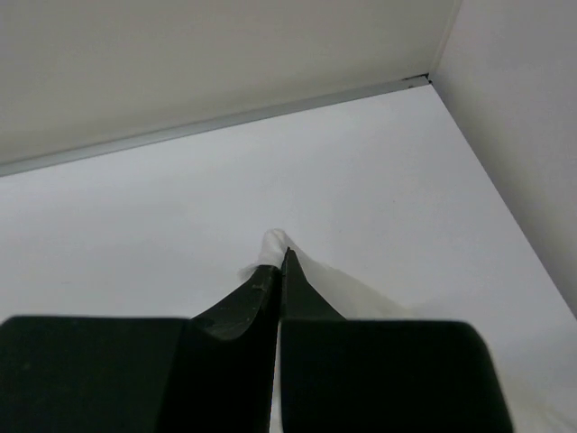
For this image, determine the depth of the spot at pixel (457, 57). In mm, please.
Roughly 582 millimeters.
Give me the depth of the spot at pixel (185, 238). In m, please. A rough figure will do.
0.50 meters from the camera.
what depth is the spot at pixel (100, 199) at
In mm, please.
About 541 millimeters from the camera.
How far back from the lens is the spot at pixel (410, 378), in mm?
31 millimeters from the camera.
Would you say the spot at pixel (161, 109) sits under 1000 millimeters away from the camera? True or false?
True.
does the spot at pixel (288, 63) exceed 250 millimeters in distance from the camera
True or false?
True.
